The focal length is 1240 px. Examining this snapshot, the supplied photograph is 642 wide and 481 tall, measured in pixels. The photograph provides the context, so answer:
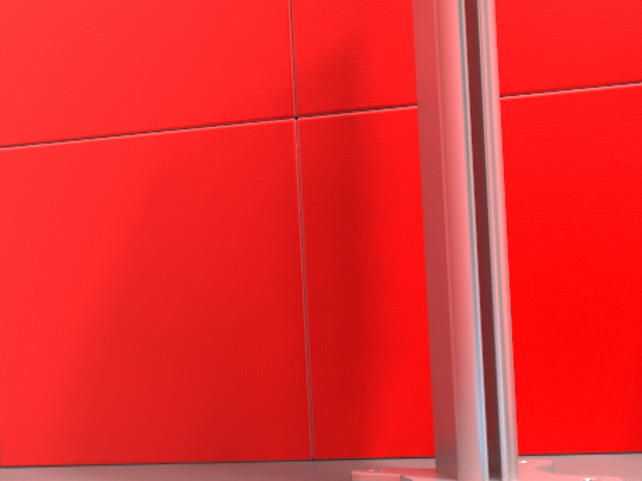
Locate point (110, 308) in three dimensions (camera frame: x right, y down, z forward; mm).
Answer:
(-319, 103, 1859)

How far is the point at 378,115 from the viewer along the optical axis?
1.80 m

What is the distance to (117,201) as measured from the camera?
1870 mm

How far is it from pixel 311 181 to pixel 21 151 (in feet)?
1.52

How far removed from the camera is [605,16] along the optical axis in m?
1.75

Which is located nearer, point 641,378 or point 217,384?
point 641,378

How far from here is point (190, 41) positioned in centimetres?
186

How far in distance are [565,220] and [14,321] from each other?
33.0 inches

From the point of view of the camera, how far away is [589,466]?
5.09ft

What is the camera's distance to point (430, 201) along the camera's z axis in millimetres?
1327

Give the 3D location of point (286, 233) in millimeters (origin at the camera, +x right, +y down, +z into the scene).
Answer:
(-50, -10, 1811)

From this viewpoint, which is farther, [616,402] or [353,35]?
[353,35]

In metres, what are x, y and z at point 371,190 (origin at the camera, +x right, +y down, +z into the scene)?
(0.07, -0.07, 1.79)

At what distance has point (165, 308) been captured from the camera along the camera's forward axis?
1.84 metres

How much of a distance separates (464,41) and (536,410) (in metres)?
0.65

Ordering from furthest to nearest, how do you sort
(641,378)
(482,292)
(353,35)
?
(353,35) > (641,378) > (482,292)

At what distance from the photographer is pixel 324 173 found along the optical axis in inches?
71.2

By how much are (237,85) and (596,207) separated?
0.54m

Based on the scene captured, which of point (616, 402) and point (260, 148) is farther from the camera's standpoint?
point (260, 148)

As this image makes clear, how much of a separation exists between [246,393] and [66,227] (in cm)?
38

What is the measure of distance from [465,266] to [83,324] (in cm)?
81

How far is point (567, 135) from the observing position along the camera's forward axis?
5.72 ft

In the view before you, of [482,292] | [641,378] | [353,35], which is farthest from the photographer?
[353,35]
